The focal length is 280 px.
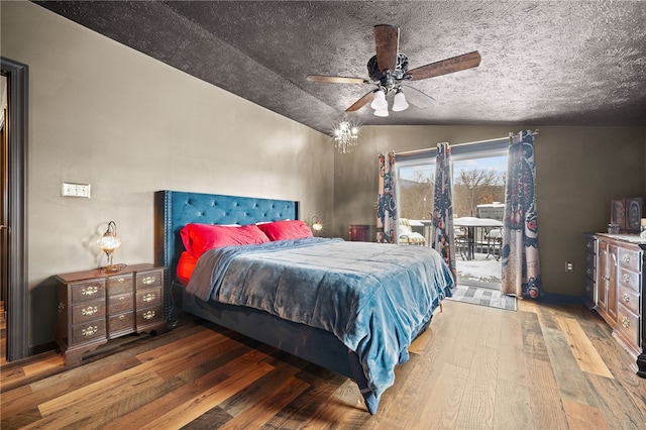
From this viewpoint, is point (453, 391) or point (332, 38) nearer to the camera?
point (453, 391)

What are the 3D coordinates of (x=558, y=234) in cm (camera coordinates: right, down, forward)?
(312, 26, 375)

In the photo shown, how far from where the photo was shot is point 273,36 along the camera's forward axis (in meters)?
2.39

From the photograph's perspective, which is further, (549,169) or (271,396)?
(549,169)

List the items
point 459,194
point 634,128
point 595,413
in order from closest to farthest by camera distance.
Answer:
point 595,413 → point 634,128 → point 459,194

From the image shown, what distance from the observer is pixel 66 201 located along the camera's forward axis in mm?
2381

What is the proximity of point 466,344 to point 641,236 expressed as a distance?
1836mm

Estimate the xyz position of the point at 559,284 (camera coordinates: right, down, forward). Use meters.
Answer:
(3.14, 0.92, 3.75)

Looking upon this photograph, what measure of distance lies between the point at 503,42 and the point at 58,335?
4203mm

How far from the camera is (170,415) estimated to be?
1.58 meters

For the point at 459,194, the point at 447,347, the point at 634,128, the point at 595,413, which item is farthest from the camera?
the point at 459,194

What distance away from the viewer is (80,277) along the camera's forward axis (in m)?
2.20

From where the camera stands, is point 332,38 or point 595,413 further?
point 332,38

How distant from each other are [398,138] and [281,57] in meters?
2.79

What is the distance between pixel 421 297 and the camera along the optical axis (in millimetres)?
2203

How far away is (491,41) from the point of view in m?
2.21

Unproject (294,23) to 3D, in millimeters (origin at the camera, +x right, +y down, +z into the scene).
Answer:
(-226, -1501, 2219)

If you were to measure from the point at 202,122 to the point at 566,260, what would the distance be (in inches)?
195

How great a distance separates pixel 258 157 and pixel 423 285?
289 centimetres

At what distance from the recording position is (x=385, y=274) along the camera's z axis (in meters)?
1.91

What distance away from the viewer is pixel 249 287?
2186 mm

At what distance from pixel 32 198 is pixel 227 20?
6.78 feet

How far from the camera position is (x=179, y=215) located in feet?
10.0
